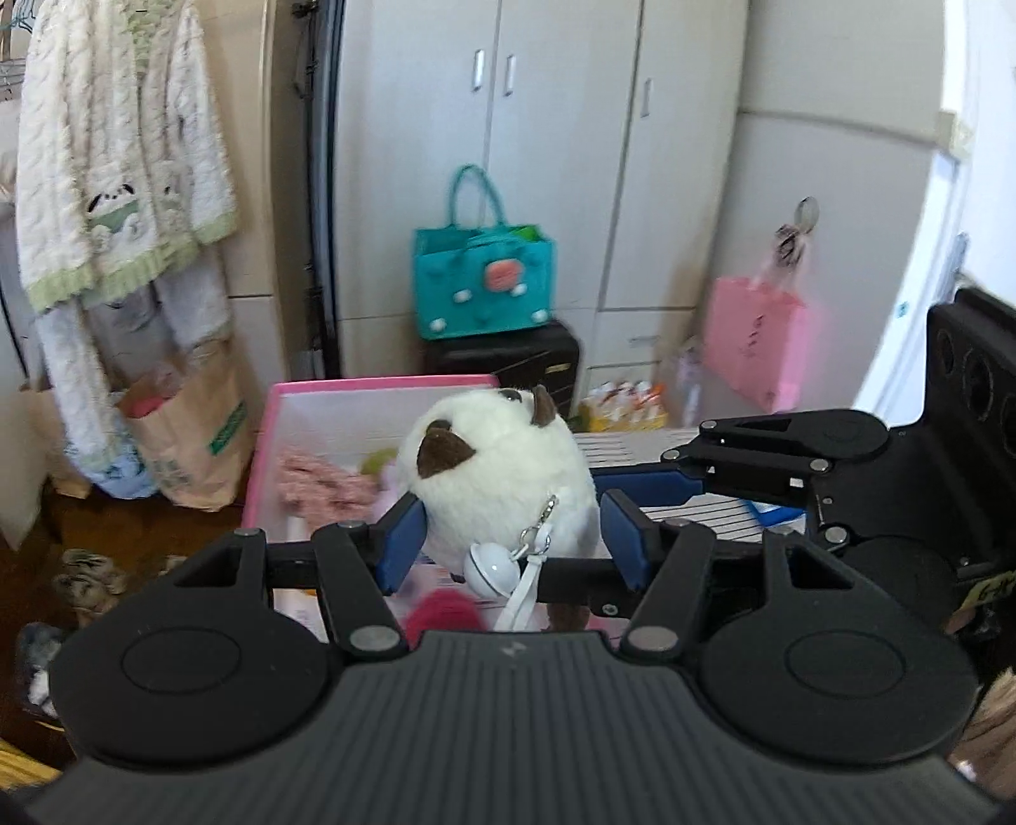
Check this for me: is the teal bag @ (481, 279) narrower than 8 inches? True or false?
False.
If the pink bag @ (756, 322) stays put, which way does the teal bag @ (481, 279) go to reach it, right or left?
Right.
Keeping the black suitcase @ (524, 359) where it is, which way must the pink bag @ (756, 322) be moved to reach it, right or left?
Left.
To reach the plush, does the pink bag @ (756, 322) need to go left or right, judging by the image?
Left.
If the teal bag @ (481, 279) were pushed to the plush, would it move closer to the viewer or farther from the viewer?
Closer.
